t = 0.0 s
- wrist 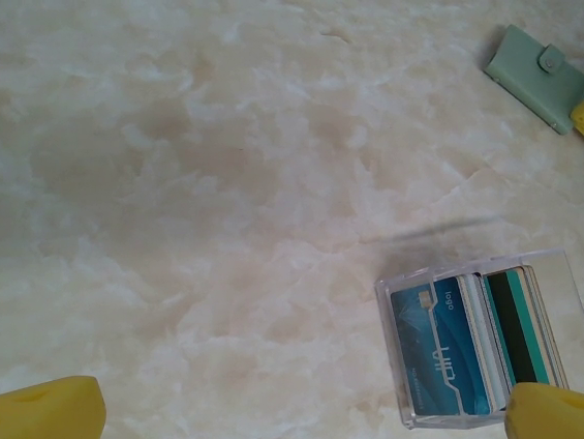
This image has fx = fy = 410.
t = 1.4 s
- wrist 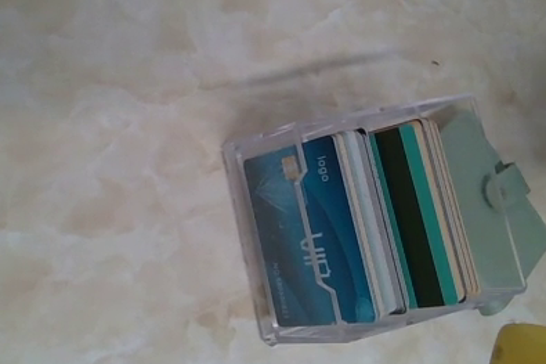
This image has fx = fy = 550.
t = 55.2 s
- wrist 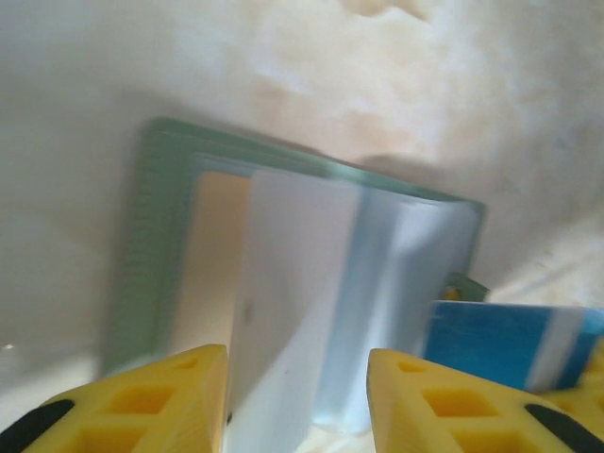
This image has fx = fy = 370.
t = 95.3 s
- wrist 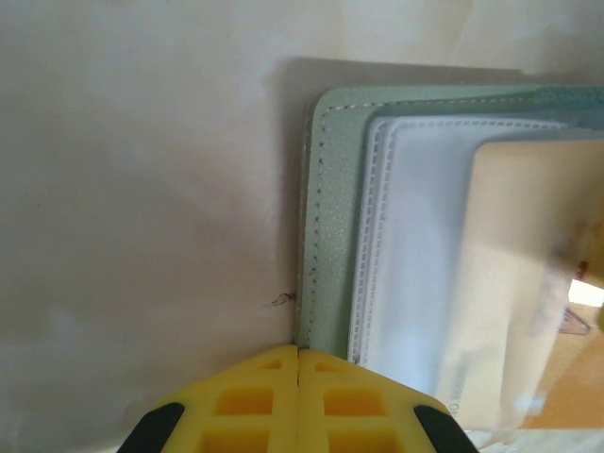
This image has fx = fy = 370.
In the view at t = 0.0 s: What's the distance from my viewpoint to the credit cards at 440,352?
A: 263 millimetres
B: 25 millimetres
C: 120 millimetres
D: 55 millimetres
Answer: A
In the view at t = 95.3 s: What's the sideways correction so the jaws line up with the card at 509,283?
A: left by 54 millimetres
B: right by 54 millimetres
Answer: B
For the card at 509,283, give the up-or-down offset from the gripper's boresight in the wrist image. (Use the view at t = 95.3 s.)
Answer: Up by 19 millimetres
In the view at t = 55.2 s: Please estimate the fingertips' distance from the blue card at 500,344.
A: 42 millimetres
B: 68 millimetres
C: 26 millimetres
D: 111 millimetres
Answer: B
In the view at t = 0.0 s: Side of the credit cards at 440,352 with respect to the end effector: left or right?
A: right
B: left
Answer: A
